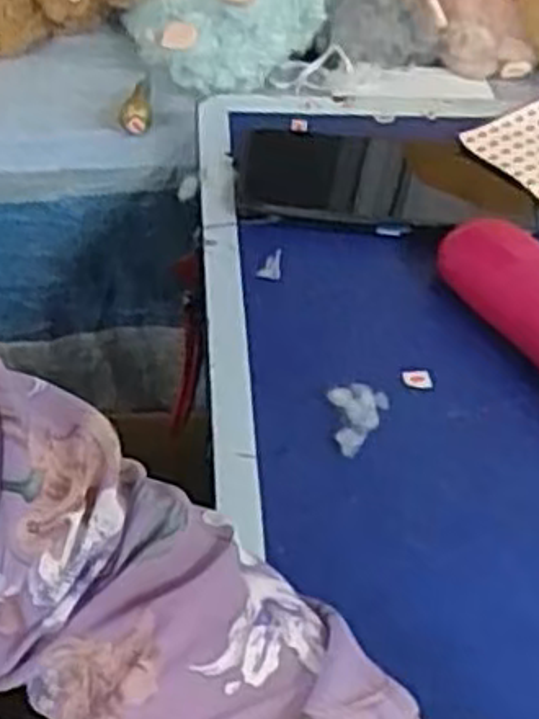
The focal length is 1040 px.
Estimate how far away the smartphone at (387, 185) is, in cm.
60.4
